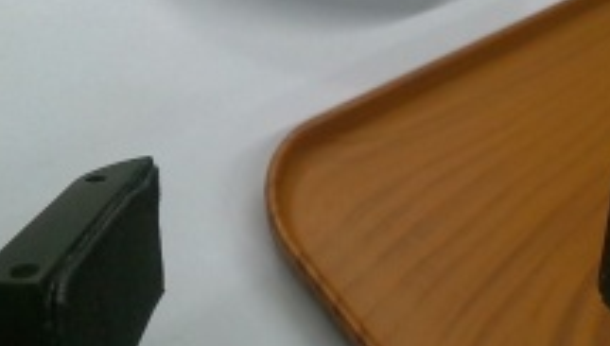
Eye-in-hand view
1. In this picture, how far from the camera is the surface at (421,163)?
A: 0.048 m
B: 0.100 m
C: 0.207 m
C
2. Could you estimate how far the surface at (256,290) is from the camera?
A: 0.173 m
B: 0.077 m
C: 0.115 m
A
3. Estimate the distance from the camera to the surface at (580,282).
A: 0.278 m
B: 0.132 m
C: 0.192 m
C
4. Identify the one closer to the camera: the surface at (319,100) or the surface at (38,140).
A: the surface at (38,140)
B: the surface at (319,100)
A
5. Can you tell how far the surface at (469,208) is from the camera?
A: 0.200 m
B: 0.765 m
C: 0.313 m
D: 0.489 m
A
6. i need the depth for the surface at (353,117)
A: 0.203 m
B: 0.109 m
A
